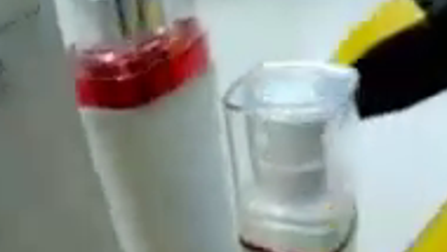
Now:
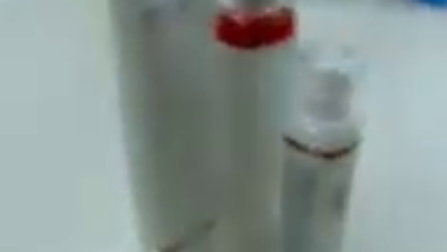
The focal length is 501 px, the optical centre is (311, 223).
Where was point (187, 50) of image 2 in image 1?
[27, 152]
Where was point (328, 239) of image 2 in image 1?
out of view
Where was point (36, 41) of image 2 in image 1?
out of view
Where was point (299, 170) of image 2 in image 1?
out of view
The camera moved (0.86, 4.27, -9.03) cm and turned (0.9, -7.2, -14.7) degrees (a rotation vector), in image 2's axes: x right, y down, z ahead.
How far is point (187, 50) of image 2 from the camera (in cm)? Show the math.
Match in image 1: (27, 152)
Lens distortion: too large to triangulate
Depth ≈ 18.5 cm
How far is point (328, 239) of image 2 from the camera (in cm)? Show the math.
Match in image 1: out of view, so can't triangulate
Depth ≈ 24.7 cm
